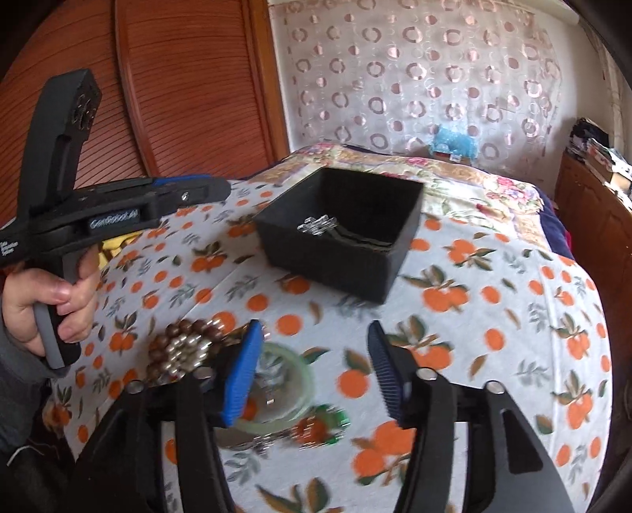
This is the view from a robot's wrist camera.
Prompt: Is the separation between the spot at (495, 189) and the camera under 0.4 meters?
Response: No

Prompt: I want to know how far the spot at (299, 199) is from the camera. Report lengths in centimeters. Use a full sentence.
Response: The range from the camera to the spot at (299, 199) is 25.9 centimeters.

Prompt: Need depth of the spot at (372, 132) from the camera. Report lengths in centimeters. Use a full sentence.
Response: Looking through the camera, the spot at (372, 132) is about 179.5 centimeters away.

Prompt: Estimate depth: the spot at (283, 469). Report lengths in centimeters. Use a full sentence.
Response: Relative to the camera, the spot at (283, 469) sits at a depth of 11.0 centimeters.

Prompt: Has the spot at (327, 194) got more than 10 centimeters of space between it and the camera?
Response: Yes

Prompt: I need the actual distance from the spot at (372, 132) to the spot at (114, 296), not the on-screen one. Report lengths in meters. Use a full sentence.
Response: The distance separating the spot at (372, 132) and the spot at (114, 296) is roughly 2.084 meters.

